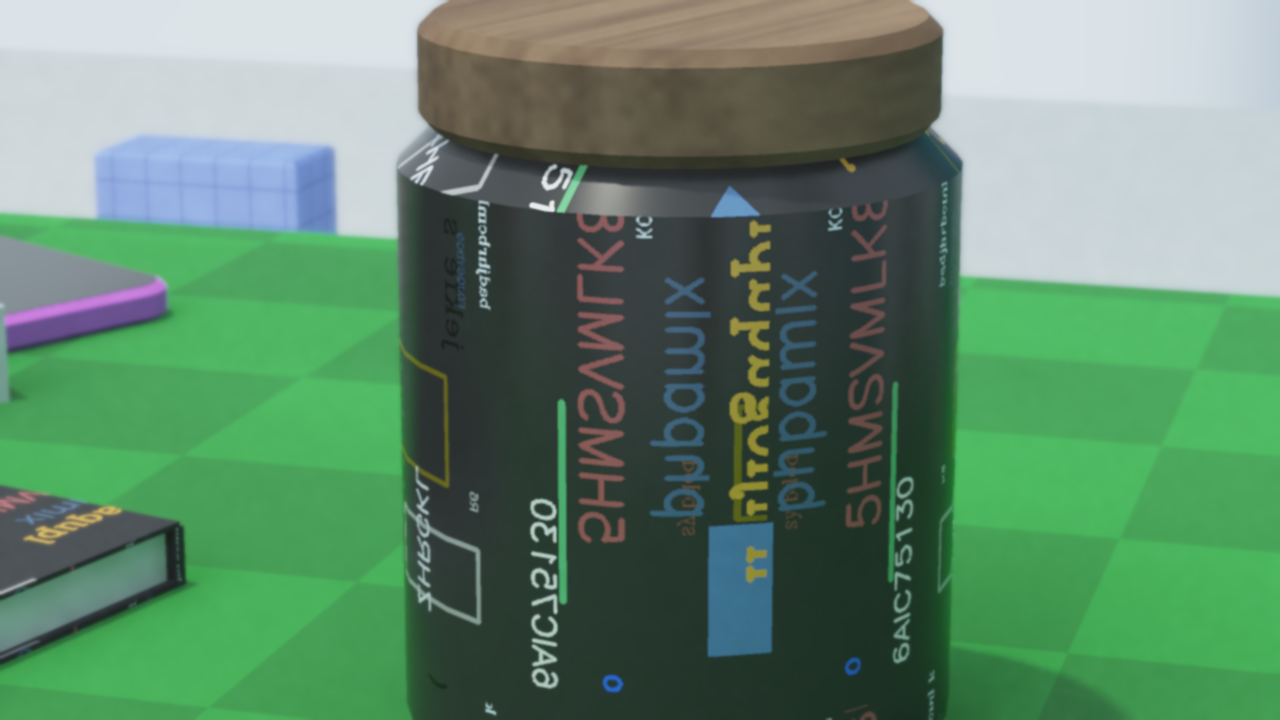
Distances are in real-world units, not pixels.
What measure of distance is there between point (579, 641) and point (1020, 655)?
9.8 cm

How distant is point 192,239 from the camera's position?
0.741 m

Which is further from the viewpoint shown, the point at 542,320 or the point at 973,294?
the point at 973,294

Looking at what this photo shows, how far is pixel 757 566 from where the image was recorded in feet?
1.254

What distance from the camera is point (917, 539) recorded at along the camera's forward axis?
39.7 cm

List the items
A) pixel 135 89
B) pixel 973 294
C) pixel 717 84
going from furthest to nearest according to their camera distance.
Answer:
pixel 135 89 > pixel 973 294 > pixel 717 84

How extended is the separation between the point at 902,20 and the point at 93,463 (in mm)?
221

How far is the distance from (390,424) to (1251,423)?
167 millimetres

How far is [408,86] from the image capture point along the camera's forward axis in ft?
16.948

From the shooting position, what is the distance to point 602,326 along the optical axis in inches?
14.73

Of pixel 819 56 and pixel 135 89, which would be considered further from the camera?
pixel 135 89

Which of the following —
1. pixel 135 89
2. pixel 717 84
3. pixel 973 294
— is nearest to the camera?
pixel 717 84

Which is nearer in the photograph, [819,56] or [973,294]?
[819,56]

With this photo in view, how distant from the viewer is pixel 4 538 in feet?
1.566

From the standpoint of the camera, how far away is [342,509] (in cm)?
52.8

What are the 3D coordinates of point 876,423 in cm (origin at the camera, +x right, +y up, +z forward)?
(3.0, -0.8, 38.6)

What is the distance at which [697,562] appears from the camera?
38.1cm

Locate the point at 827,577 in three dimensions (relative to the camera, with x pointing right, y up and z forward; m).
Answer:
(0.024, -0.028, 0.387)

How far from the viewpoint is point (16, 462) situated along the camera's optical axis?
0.556 meters

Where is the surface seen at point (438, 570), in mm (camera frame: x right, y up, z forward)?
(-27, -28, 400)

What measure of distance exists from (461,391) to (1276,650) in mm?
146

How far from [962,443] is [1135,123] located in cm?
433.6

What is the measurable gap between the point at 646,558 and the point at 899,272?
0.049 meters
